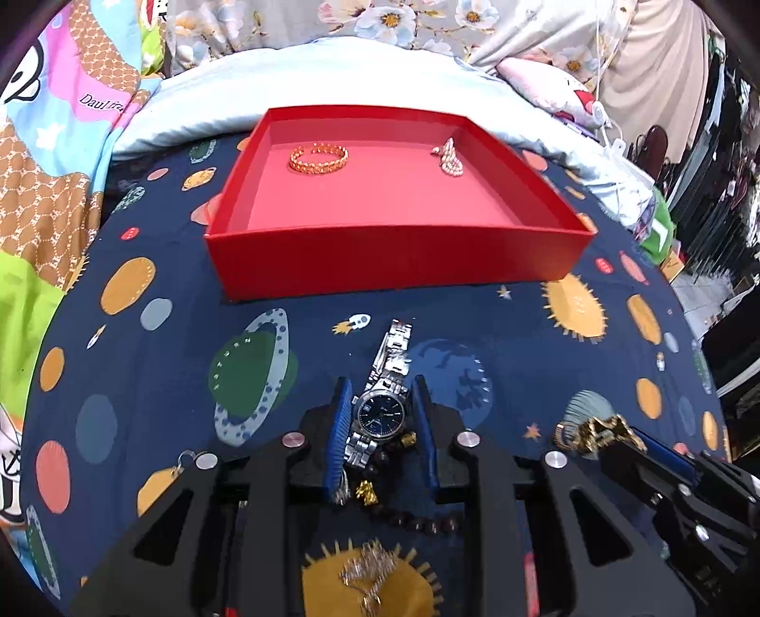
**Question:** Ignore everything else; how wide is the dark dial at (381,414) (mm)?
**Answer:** 18

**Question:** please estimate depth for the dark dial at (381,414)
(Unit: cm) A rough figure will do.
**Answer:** 12

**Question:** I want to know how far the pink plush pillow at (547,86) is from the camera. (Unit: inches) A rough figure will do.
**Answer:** 25

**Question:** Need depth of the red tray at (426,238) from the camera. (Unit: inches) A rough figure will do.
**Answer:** 6

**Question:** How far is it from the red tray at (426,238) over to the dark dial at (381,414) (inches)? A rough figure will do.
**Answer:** 3

